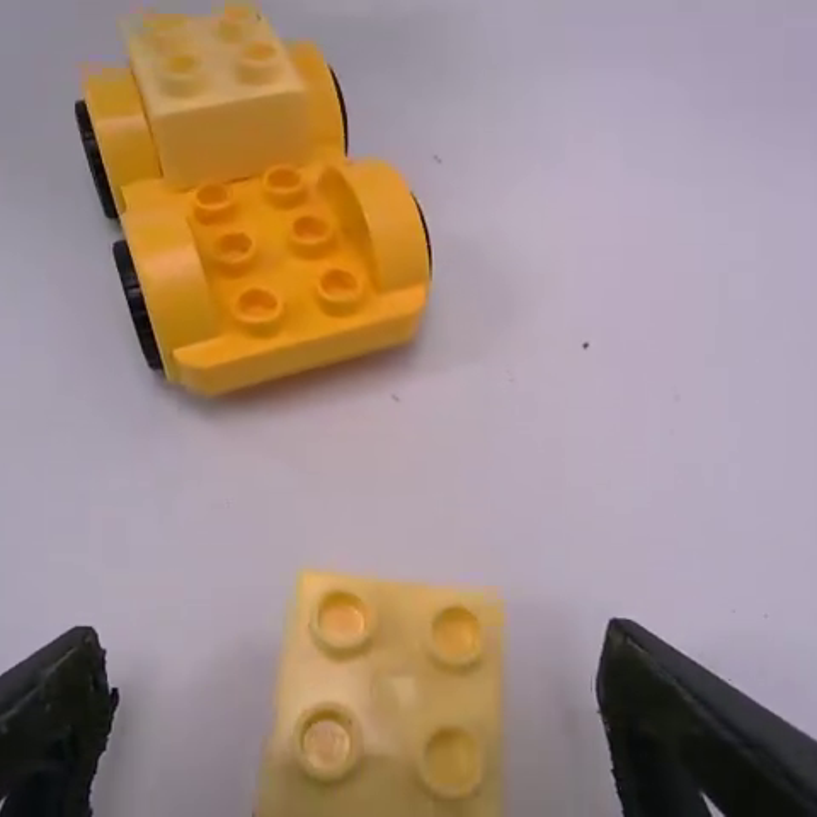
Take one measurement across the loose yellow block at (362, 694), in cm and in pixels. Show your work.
Actual size ~ 3.1 cm
Endpoints: (274, 693), (502, 696)
Size in pixels = sqrt((502 - 274)**2 + (696 - 693)**2) = 228 px
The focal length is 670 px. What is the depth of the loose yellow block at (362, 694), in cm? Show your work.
Distance from the camera = focal length * actual size / size in pixels = 670 * 3.1 / 228 = 9.1 cm
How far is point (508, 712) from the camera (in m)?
0.110
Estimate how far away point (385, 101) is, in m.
0.200
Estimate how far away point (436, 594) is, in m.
0.099
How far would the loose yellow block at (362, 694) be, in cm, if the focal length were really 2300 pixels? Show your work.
Distance from the camera = focal length * actual size / size in pixels = 2300 * 3.1 / 228 = 31.3 cm
